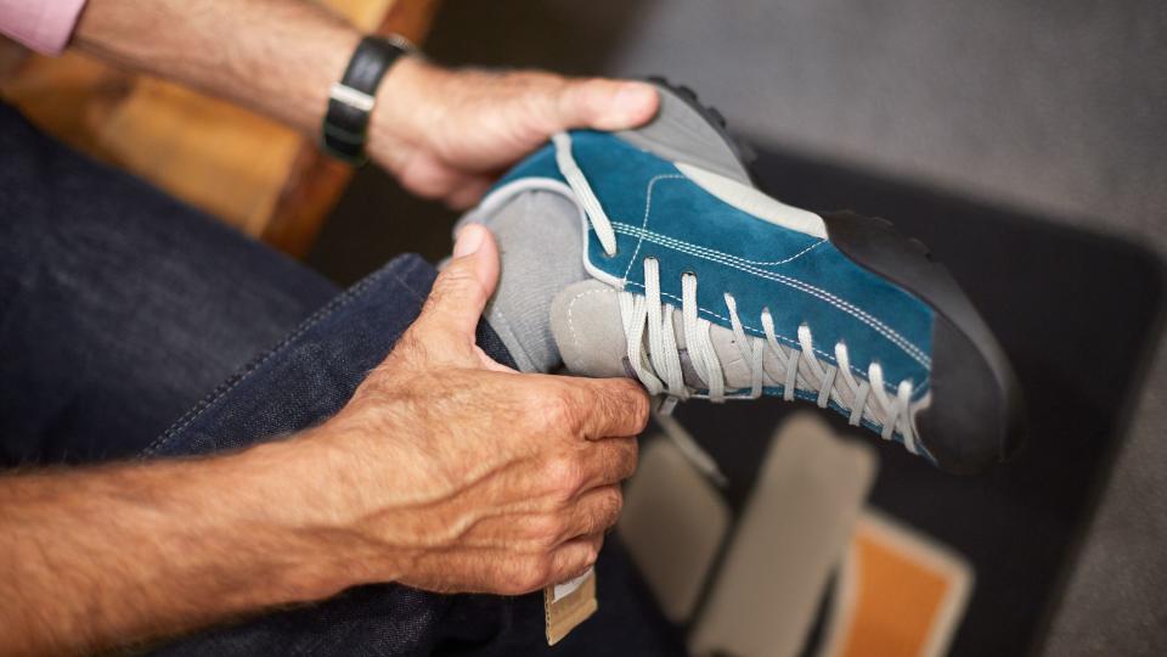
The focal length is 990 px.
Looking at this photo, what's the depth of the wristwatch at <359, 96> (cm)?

56.3

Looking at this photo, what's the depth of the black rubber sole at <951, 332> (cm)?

46.2

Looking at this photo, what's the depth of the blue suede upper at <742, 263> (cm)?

49.9

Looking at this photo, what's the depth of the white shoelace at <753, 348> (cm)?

50.0

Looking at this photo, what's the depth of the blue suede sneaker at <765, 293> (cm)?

49.5

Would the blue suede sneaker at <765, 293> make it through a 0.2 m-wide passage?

Yes.

